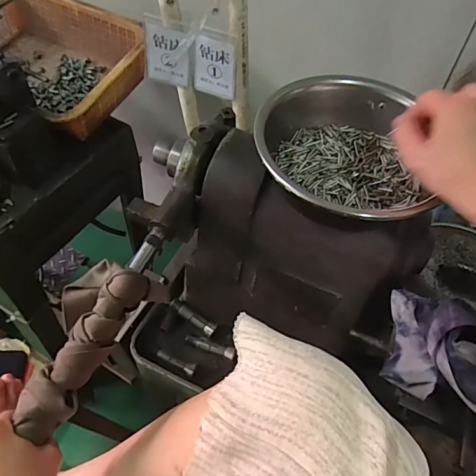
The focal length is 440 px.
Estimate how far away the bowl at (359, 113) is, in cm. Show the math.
Edge pixels: (257, 113), (436, 204)
True span ≈ 18.8 cm
Span in pixels = √((436 − 257)² + (204 − 113)²) = 201 px
Distance = focal length × true span ÷ span in pixels = 440 × 18.8 ÷ 201 = 41.2 cm
